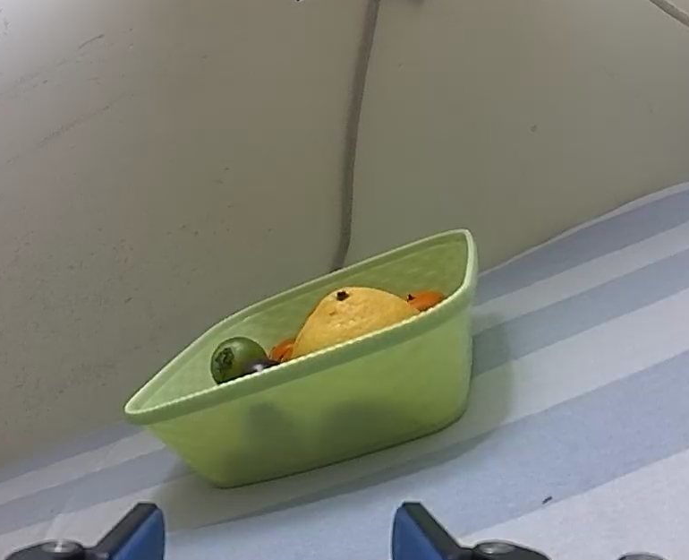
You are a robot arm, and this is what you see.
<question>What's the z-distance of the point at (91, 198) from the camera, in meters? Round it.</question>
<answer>From the look of it, the point at (91, 198) is 0.50 meters from the camera.</answer>
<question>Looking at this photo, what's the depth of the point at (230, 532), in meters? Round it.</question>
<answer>In camera coordinates, the point at (230, 532) has a depth of 0.26 meters.</answer>
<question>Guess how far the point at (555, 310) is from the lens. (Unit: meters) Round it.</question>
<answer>The distance between the lens and the point at (555, 310) is 0.35 meters.</answer>
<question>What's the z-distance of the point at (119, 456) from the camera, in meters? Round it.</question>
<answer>The point at (119, 456) lies at roughly 0.43 meters from the camera.</answer>
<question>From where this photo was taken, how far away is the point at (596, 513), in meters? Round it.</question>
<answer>The point at (596, 513) has a depth from the camera of 0.18 meters.</answer>
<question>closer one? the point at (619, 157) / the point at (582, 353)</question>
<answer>Depth-wise, of the point at (619, 157) and the point at (582, 353), the nearer is the point at (582, 353).</answer>
